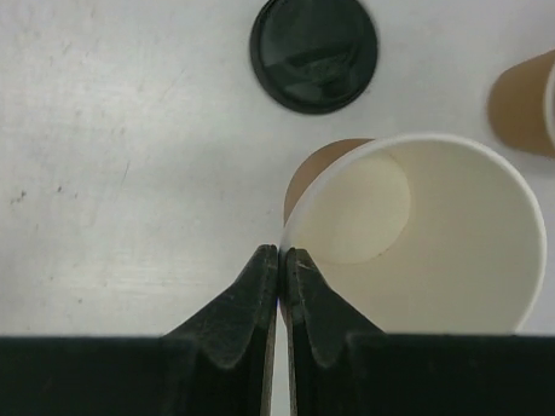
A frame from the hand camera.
i need the depth for the surface at (266, 26)
A rough figure will do.
I'd say 314 millimetres.
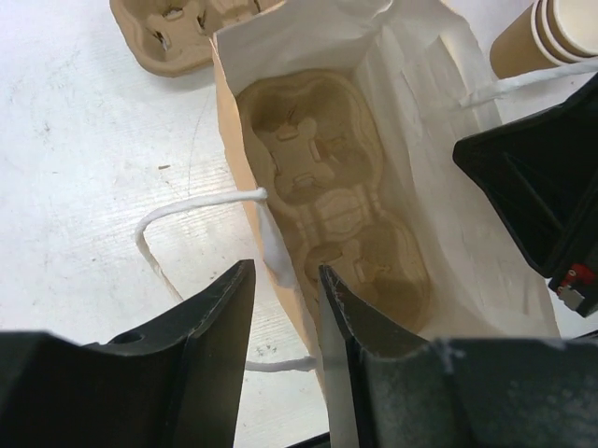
i need the depth for the surface at (427, 47)
A rough figure will do.
I'd say 190 millimetres.
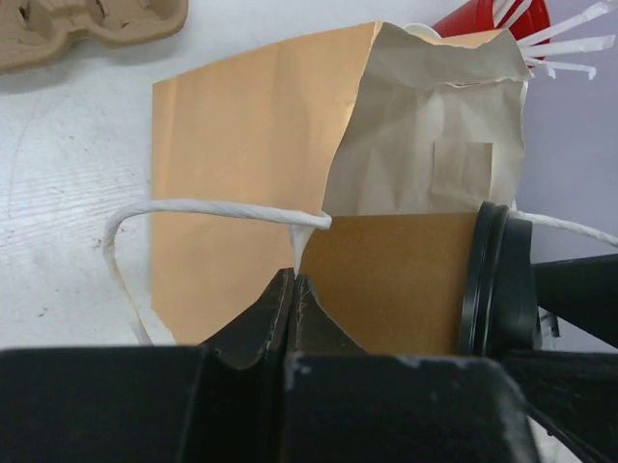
i need the depth for the surface at (83, 198)
A rough figure will do.
I'd say 372 millimetres.
